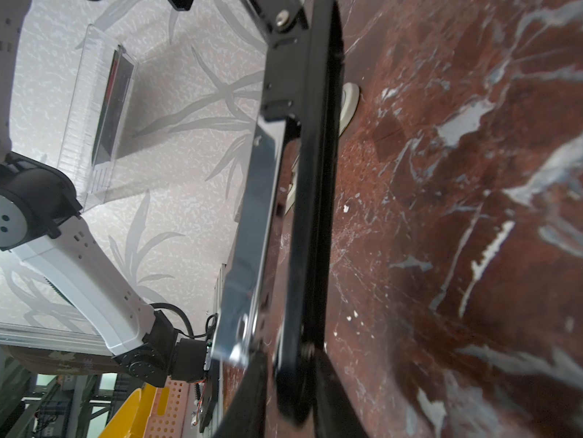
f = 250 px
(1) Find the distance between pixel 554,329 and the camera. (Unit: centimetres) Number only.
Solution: 6.2
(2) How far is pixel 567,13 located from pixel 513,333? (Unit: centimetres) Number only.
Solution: 9.1
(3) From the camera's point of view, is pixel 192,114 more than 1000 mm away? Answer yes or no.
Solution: no
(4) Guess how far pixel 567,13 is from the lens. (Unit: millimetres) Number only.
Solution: 78
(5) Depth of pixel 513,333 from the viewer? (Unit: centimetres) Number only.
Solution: 6.9
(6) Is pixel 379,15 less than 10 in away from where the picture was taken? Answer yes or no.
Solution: yes
